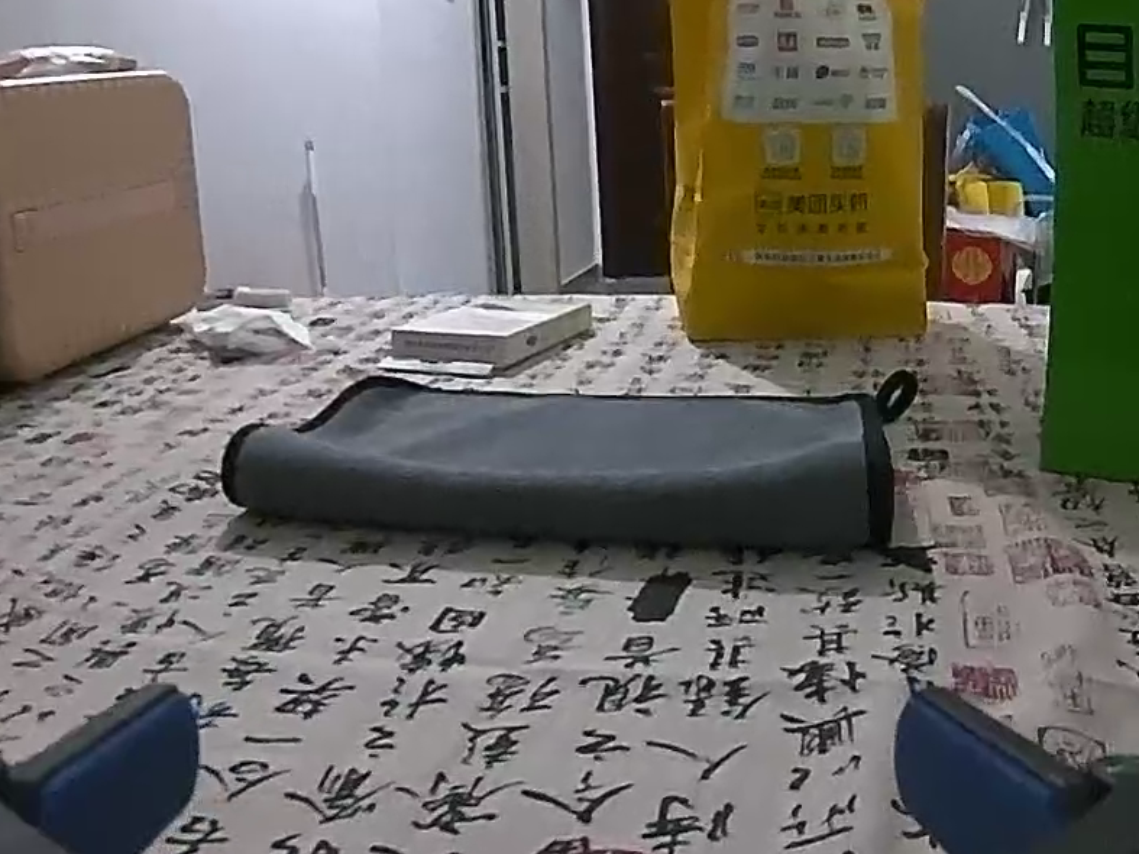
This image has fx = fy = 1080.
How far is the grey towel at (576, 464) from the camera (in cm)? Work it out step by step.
Physical span ≈ 28.9 cm
Endpoints: (222, 467), (890, 462)
Span in pixels = sqrt((890 - 222)^2 + (467 - 462)^2) = 668 px
Distance = focal length * physical span / span in pixels = 1080 * 28.9 / 668 = 46.7 cm
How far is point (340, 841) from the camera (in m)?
0.260
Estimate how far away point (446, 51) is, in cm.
343.4
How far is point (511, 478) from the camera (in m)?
0.441
